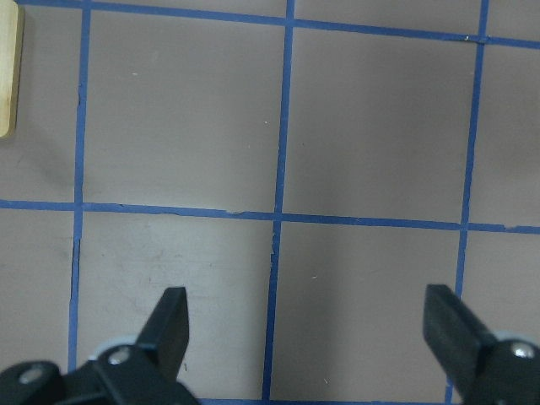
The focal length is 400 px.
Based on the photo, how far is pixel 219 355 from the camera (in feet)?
1.618

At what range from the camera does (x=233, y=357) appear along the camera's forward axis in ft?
1.622

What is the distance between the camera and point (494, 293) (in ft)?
1.684

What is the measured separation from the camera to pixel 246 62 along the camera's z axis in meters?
0.478

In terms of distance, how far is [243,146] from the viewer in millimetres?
482

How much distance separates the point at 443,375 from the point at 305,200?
0.963 ft

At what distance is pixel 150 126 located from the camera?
474 mm

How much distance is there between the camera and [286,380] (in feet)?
1.642

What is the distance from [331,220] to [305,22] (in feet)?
0.804

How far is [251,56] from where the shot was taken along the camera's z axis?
1.568 feet

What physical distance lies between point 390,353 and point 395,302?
6.7 cm

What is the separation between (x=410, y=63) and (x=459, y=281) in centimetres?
28.4

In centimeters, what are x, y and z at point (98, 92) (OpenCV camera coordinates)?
(-21.2, -12.9, 46.8)

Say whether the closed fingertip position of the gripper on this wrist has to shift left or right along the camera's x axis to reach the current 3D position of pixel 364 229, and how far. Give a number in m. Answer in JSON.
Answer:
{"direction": "right", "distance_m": 0.099}

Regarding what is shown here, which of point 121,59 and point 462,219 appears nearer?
point 121,59

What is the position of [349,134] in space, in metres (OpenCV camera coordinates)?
(0.091, -0.082, 0.490)

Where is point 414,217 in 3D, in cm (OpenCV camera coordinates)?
(17.5, 2.1, 50.1)

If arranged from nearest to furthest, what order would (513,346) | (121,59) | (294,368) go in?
(513,346)
(121,59)
(294,368)

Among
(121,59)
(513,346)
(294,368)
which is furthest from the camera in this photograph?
(294,368)

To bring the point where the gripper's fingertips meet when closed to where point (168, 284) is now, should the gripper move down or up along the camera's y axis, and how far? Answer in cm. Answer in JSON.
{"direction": "down", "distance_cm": 6.4}

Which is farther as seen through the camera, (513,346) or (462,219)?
(462,219)

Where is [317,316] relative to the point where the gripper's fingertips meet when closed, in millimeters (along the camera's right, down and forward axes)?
(40, 108, 340)

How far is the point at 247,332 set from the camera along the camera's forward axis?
494 millimetres

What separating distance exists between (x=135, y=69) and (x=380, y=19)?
0.305 metres

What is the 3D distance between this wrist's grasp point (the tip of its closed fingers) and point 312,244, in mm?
337

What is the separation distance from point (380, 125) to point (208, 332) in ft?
1.097

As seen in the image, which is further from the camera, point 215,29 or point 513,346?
point 215,29
